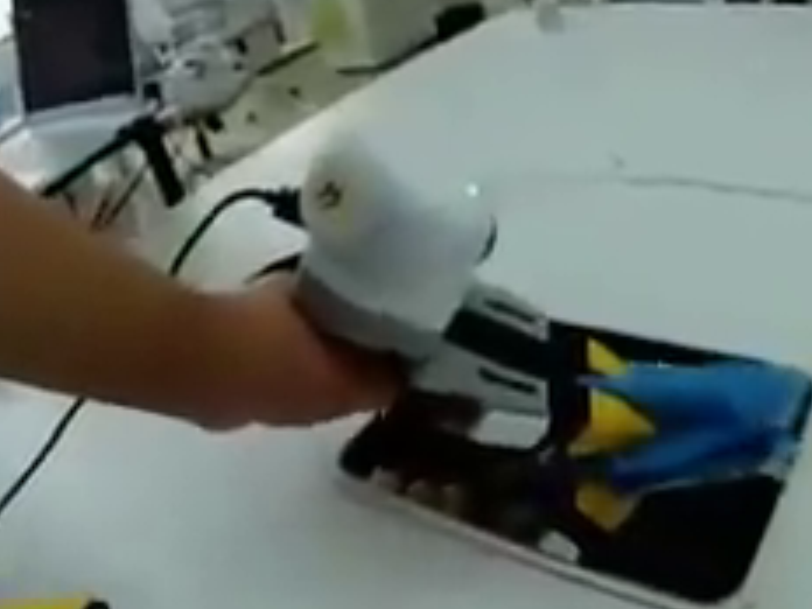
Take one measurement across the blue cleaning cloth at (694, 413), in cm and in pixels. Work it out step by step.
Physical size ≈ 5.6 cm
Edges: (692, 366), (697, 482)
Size in the image = √((697 - 692)² + (482 - 366)²) = 116 px
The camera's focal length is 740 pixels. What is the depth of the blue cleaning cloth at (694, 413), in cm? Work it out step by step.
Distance from the camera = focal length × physical size / size in the image = 740 × 5.6 / 116 = 35.7 cm
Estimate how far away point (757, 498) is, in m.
0.316
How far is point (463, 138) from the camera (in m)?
0.781
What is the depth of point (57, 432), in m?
0.482
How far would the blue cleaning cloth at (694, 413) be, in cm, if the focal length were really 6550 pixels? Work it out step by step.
Distance from the camera = focal length × physical size / size in the image = 6550 × 5.6 / 116 = 316.2 cm
